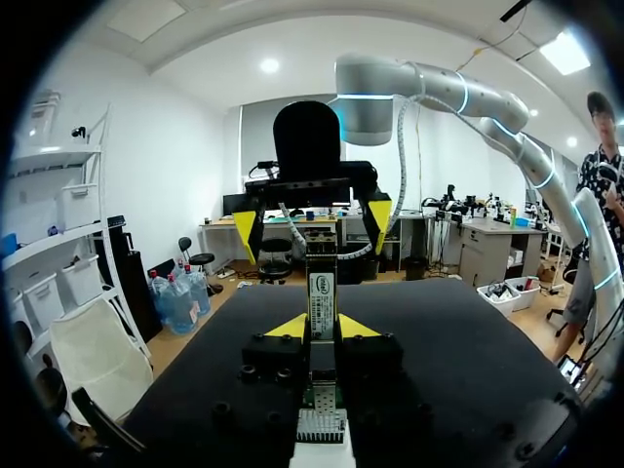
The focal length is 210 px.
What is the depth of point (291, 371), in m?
0.083
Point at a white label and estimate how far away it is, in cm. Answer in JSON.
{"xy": [322, 282], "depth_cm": 11.7}
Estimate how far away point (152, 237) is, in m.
1.594
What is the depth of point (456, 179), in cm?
246.8
